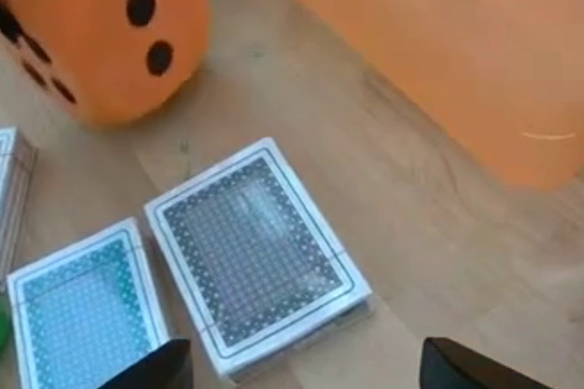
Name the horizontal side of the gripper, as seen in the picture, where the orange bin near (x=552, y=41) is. Right.
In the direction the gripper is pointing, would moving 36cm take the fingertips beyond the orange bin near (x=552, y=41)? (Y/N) Y.
